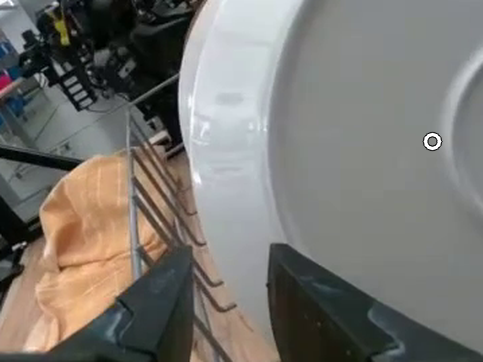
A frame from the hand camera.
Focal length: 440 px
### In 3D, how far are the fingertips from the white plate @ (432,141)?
around 0.074 m

